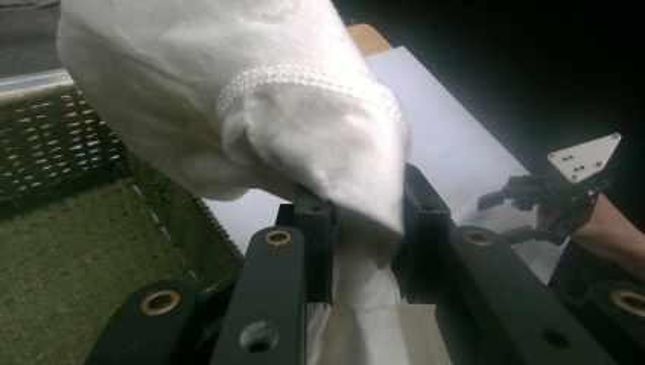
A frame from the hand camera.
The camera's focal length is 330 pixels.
Prompt: depth of the cloth at (251,114)
[cm]
Response: 9.1 cm

Prompt: How much is the distance from the cloth at (251,114) to pixel (487,99) in cm?
Response: 72.6 cm

Prompt: What's farther from the viewpoint: pixel (396,199) or pixel (55,260)?
Response: pixel (55,260)

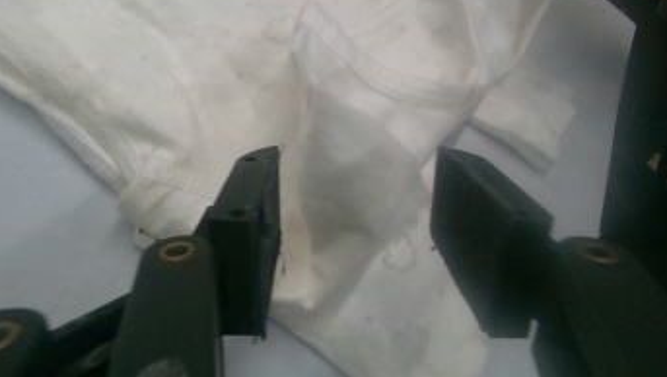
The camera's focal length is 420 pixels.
Prompt: depth of pixel (100,191)
[cm]
Response: 13.4 cm

Prompt: How much is the distance from the garment at (195,61) to pixel (407,234) in cm?
Response: 11.1 cm

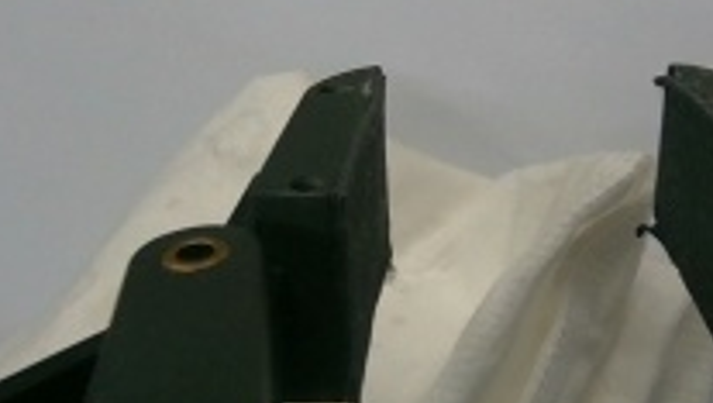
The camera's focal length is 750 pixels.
Prompt: depth of pixel (439,277)
[cm]
Response: 16.5 cm

Prompt: How much is the distance from pixel (435,39) to pixel (43,12) in cm?
Response: 17.2 cm

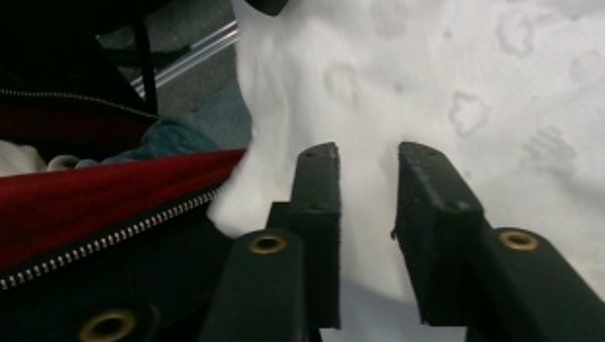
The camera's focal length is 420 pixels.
Prompt: depth of the onesie at (559,102)
[cm]
Response: 12.0 cm

Prompt: How much is the distance from pixel (341,335) to the onesie at (559,102) in cm?
Response: 9.9 cm

